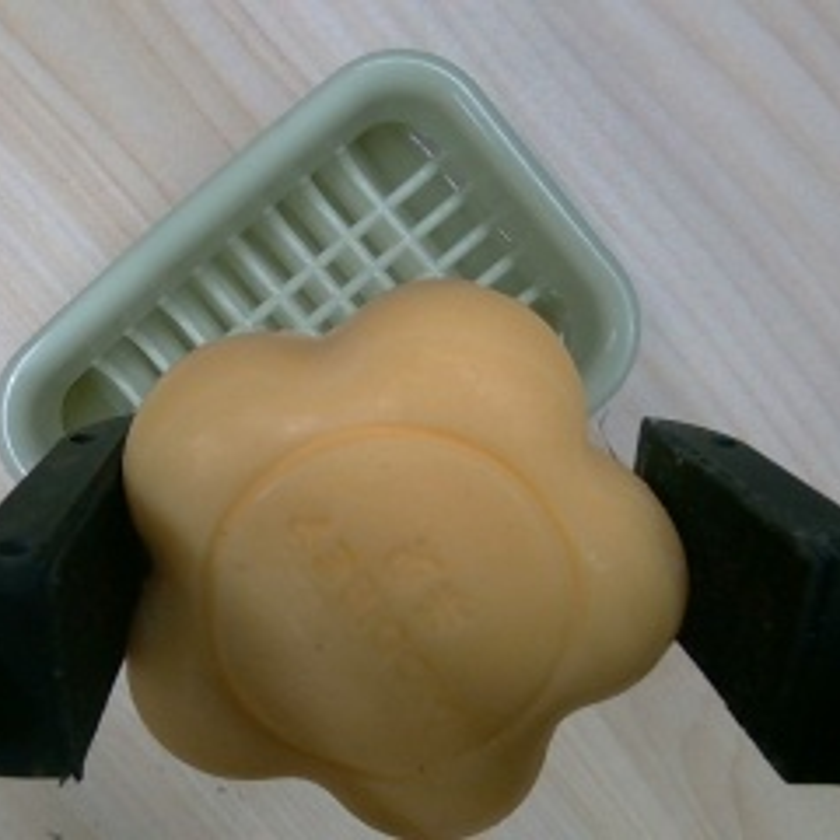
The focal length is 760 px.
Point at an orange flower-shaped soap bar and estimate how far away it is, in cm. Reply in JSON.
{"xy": [414, 586], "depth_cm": 7.2}
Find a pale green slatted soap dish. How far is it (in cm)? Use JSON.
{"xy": [390, 190], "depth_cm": 16.8}
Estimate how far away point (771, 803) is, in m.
0.196
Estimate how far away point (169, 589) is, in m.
0.082
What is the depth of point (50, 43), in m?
0.180
